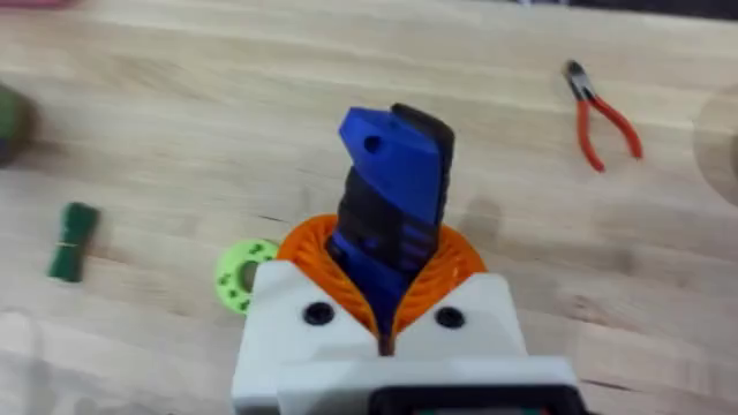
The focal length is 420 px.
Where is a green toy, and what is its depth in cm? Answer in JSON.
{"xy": [255, 251], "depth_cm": 49.8}
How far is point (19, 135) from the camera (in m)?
0.574
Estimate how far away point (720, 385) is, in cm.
42.2
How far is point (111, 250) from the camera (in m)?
0.538
